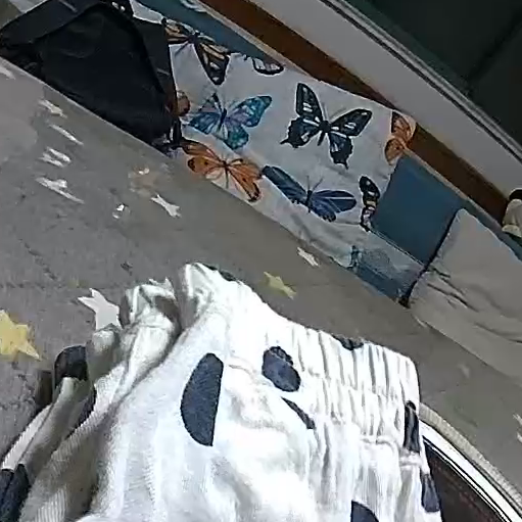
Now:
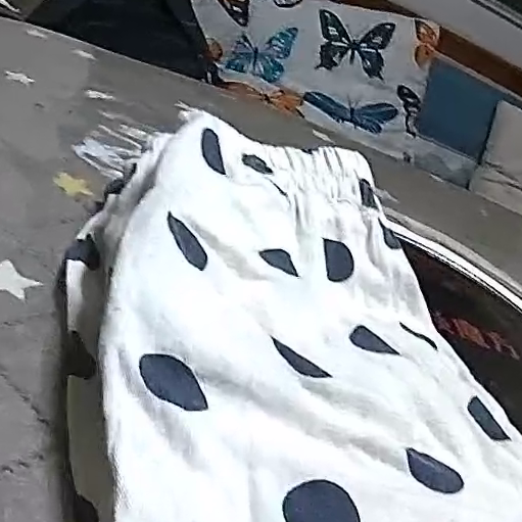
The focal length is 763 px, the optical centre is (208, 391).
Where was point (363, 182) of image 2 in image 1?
[409, 406]
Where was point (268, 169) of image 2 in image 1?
[288, 375]
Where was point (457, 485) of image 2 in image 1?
out of view
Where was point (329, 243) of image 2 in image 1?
[355, 503]
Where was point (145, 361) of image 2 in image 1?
out of view
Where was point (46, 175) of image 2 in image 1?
out of view
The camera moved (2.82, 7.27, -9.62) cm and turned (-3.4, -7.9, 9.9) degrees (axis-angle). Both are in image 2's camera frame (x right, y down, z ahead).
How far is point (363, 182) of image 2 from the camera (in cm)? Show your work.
In image 1: (409, 406)
Lens distortion: too large to triangulate
Depth ≈ 34.5 cm
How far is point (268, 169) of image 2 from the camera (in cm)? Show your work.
In image 1: (288, 375)
Lens distortion: too large to triangulate
Depth ≈ 32.9 cm
